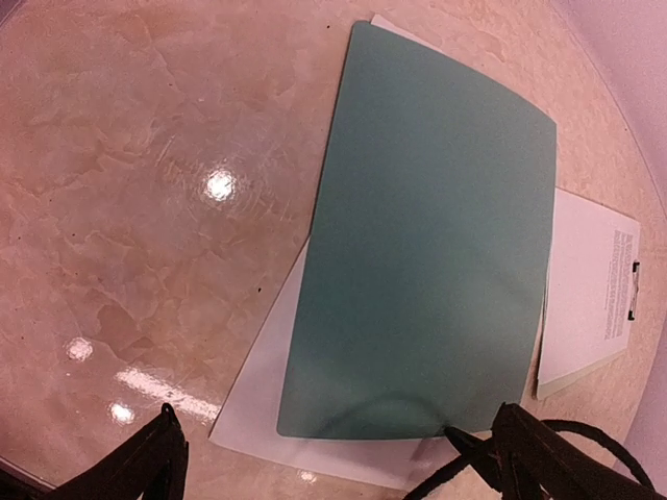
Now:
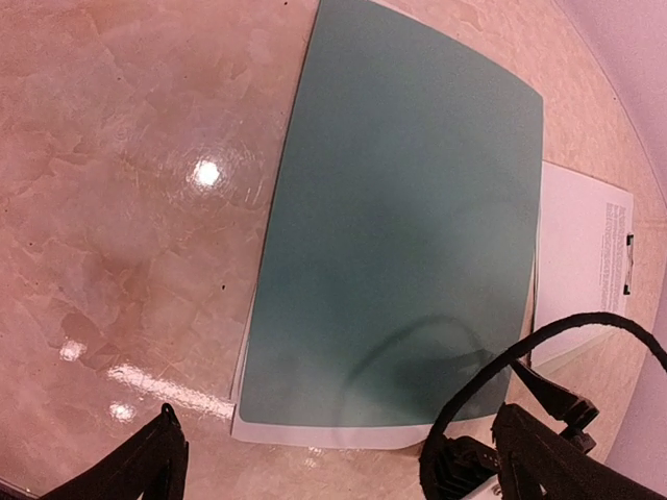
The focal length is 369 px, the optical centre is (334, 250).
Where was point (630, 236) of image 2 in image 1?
[636, 264]
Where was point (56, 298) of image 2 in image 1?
[95, 289]
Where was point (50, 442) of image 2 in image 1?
[73, 431]
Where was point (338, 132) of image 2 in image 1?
[372, 152]
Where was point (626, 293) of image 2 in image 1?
[631, 318]
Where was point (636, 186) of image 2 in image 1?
[643, 215]
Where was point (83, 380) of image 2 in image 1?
[114, 371]
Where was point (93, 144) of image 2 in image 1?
[142, 144]
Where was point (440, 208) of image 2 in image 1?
[460, 228]
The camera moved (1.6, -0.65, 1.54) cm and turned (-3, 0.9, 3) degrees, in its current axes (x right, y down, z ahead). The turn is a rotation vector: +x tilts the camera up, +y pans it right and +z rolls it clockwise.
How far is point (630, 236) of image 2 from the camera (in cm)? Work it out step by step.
Match in image 1: (636, 264)
Lens distortion: too large to triangulate
Depth ≈ 45.7 cm
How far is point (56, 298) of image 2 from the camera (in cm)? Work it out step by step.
Match in image 1: (95, 289)
Lens distortion: too large to triangulate
Depth ≈ 16.6 cm
